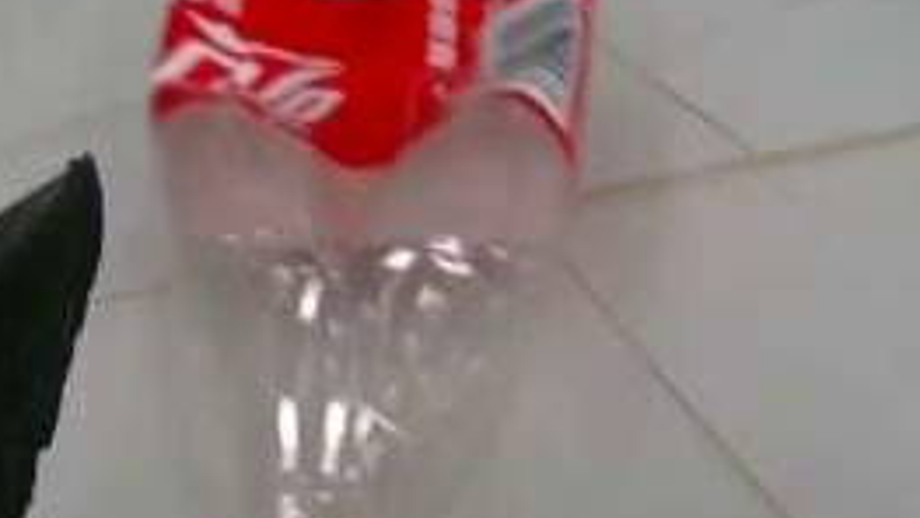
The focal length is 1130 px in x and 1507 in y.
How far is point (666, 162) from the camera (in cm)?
23.5
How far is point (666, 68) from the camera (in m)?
0.251
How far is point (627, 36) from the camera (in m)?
0.257
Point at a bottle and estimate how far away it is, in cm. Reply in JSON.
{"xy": [383, 1], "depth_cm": 23.1}
